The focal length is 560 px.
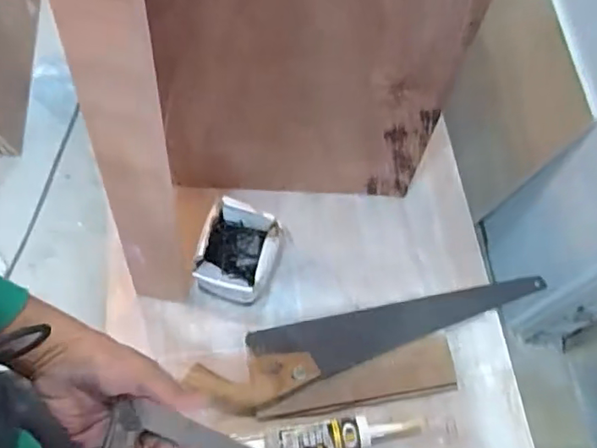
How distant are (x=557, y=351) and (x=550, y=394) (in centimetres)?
10.9

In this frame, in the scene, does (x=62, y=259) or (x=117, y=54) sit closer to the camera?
(x=117, y=54)

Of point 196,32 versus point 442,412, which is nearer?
point 196,32

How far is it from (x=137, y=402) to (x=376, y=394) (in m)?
0.40

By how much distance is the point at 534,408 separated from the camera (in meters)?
1.35

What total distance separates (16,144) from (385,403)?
132.0 centimetres

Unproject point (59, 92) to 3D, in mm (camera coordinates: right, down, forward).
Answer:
(-705, -388, 1646)

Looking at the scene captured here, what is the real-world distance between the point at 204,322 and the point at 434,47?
0.52 metres

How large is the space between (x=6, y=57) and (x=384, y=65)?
1.31m

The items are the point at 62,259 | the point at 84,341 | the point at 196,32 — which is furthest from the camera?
the point at 62,259

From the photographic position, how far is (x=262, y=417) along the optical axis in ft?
2.58

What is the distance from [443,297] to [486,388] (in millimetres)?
144

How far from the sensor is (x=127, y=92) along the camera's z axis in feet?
1.84

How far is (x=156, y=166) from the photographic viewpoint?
2.126 feet

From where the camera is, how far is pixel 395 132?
0.77m

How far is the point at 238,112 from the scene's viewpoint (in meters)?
0.76

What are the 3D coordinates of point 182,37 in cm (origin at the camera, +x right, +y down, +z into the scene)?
(-13.1, -21.0, 62.7)

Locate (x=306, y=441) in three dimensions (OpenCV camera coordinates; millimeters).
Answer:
(11, 287, 736)

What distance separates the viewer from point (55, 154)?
1.57 m

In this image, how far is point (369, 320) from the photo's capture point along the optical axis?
0.84 meters

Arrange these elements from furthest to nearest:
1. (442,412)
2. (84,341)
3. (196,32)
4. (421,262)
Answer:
(421,262) > (442,412) > (196,32) > (84,341)

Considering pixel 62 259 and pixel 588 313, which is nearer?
pixel 588 313

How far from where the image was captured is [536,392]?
135.5 centimetres
